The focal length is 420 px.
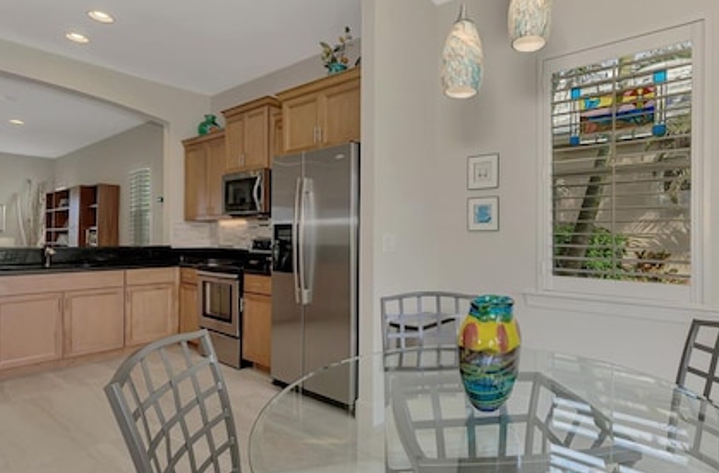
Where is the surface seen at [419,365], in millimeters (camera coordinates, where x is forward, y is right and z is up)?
(1919, 288, -592)

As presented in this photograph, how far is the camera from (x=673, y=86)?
2.00m

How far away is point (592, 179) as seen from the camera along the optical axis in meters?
2.29

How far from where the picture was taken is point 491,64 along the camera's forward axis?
2.72 m

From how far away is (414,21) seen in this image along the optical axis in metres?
2.84

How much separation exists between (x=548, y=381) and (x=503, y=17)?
2.29 metres

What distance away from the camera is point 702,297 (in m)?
1.90

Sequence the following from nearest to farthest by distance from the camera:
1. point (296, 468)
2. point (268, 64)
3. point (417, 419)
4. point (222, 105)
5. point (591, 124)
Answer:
point (296, 468) → point (417, 419) → point (591, 124) → point (268, 64) → point (222, 105)

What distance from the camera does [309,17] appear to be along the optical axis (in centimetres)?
341

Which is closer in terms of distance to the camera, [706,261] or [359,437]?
[359,437]

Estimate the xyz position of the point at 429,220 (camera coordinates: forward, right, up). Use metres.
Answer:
(2.99, 0.52, 0.12)

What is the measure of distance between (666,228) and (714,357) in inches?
36.0

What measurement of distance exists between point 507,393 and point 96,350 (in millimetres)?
4190

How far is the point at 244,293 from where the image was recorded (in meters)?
3.97

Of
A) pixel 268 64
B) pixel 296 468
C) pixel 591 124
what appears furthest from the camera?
pixel 268 64

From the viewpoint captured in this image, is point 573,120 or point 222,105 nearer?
point 573,120

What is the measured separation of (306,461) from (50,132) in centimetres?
803

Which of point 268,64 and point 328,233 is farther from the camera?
point 268,64

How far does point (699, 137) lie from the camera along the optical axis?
1.92 meters

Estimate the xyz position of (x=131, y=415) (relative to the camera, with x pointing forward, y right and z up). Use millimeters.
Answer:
(950, -464, -373)

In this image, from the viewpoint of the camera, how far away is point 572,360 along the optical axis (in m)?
1.80

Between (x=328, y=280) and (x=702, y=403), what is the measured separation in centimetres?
216

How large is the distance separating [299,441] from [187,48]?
3.83 meters
